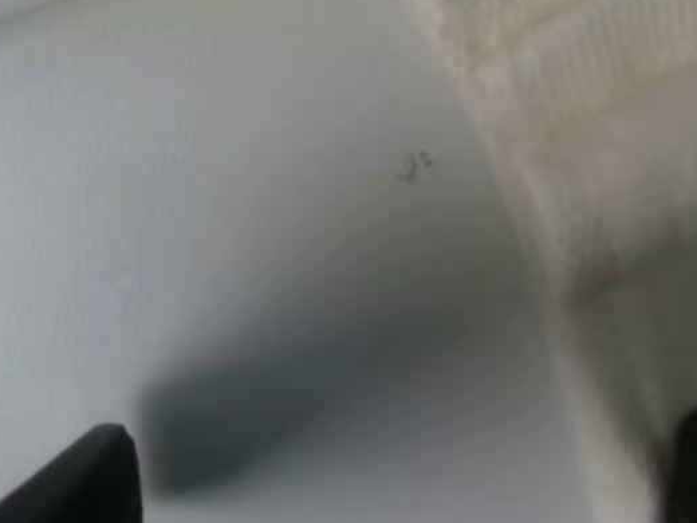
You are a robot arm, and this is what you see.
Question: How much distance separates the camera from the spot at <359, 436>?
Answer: From the viewpoint of this photo, the spot at <359, 436> is 11.9 cm away.

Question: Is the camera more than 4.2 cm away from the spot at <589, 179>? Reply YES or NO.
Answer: YES.

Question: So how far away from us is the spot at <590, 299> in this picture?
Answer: The distance from the camera to the spot at <590, 299> is 10.7 cm.

